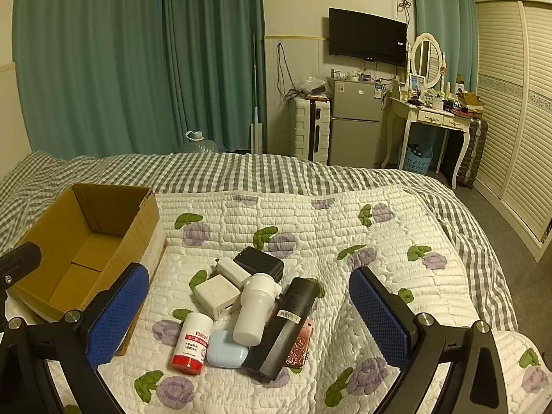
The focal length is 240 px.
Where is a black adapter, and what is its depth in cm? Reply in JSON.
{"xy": [260, 262], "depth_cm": 33.7}
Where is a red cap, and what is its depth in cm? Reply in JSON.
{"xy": [187, 363], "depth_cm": 21.1}
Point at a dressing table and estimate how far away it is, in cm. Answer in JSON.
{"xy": [434, 118], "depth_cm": 142.2}
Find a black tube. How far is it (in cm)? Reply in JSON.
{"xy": [285, 324], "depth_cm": 25.5}
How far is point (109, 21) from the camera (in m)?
1.07
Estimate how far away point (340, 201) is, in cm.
42.4
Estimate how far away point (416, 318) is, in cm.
6.1
